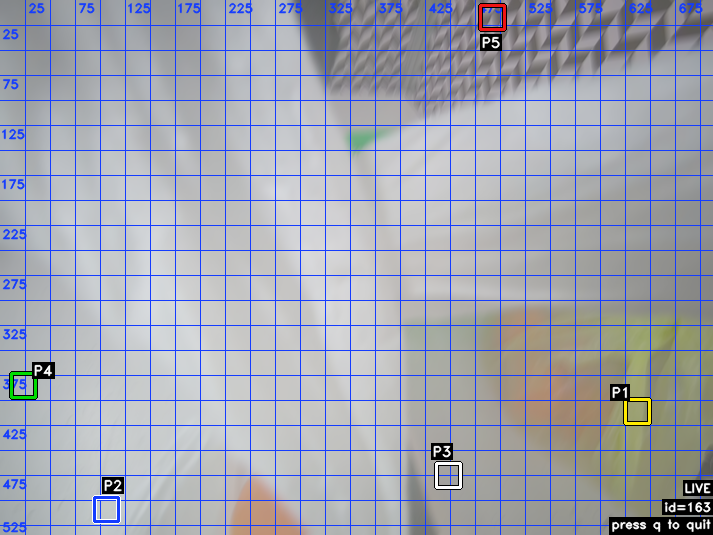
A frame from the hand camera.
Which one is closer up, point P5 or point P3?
Point P3.
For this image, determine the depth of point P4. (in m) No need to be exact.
0.28m.
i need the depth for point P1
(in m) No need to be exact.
0.24m.
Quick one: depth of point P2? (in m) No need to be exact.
0.25m.
